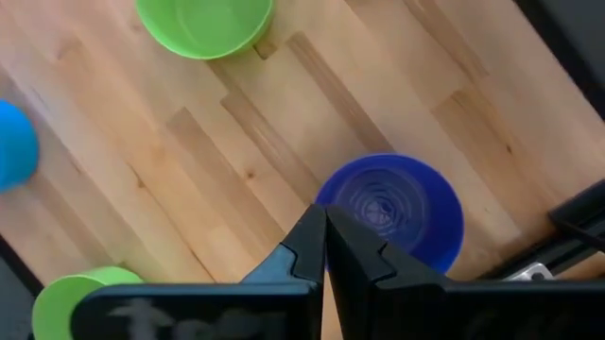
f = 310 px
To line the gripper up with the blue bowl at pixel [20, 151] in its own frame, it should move 0.291 meters left and 0.036 meters down.
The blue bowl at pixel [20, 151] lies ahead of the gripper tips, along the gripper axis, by 0.195 meters.
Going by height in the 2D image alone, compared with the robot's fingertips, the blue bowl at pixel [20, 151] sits higher.
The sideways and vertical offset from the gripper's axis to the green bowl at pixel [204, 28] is 0.099 meters left and 0.077 meters up.
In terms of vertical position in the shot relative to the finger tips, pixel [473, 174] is further up.
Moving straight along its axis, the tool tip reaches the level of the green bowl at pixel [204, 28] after 0.216 meters.
